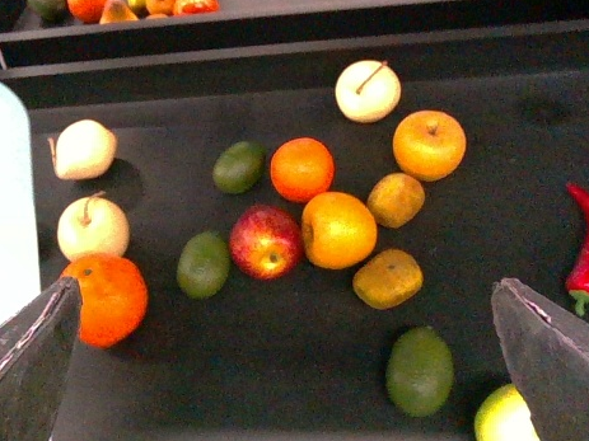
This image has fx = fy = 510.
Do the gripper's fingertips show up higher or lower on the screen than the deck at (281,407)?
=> higher
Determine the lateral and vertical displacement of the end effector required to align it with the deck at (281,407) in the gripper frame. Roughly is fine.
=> right: 3 cm, down: 37 cm
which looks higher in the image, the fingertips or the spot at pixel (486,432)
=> the fingertips
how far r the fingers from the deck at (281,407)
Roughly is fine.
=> 45 cm
